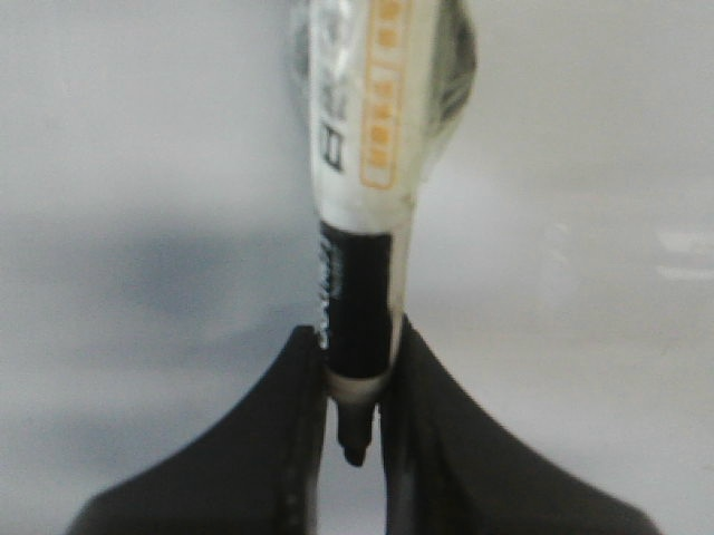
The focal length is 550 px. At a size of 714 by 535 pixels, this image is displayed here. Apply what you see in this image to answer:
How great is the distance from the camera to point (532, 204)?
0.427 ft

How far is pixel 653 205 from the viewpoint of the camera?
0.128 meters

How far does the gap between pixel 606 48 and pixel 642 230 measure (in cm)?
4.4

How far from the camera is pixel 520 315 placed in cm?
14.5

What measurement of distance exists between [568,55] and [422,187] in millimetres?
41

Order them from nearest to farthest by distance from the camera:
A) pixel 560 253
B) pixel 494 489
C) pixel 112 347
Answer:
pixel 494 489 < pixel 560 253 < pixel 112 347

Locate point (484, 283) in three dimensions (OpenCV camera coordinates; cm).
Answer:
(3.3, 1.1, 14.1)

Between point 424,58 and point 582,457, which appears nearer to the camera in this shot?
point 424,58

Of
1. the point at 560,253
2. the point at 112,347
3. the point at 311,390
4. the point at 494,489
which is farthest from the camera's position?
the point at 112,347

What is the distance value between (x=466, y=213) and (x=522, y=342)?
0.138ft

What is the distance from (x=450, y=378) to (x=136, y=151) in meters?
0.087

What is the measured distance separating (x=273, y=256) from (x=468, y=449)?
0.256 ft

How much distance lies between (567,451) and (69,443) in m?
0.160

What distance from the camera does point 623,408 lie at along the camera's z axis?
0.156m

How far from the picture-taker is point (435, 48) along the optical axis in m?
0.111

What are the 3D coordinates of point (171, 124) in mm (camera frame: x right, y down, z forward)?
(-42, -26, 123)

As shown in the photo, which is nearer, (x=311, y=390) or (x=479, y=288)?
(x=311, y=390)

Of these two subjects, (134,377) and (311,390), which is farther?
(134,377)

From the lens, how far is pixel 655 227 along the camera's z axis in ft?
0.429

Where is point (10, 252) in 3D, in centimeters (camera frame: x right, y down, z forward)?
(-9.1, 0.3, 14.4)

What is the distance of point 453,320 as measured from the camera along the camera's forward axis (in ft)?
0.484

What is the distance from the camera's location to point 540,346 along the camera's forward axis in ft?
0.488

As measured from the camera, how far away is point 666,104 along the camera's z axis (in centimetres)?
11.8
